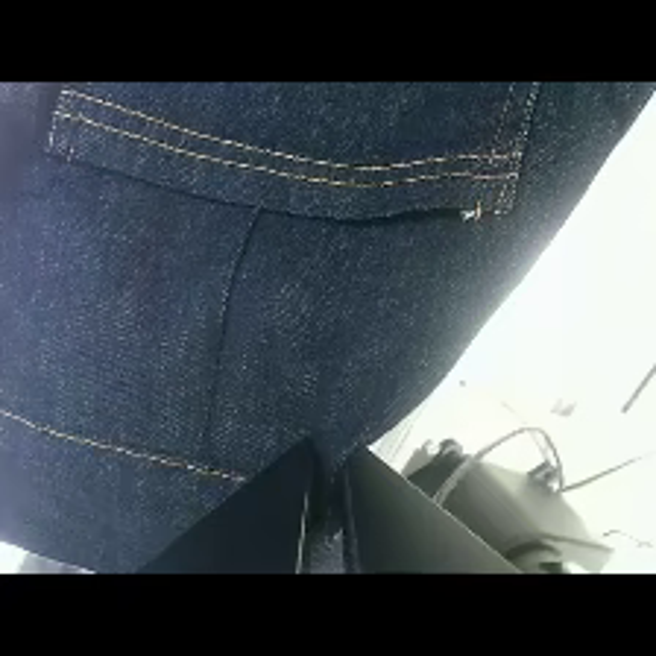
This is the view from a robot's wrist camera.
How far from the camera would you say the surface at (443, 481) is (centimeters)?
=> 41.7 cm
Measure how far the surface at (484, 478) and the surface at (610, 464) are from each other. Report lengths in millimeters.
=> 169 mm
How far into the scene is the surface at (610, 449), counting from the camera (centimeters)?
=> 52.8 cm
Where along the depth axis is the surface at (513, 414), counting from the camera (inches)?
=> 18.0 in
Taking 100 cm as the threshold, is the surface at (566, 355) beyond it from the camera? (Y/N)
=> N
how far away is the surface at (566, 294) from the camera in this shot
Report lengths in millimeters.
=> 418 mm
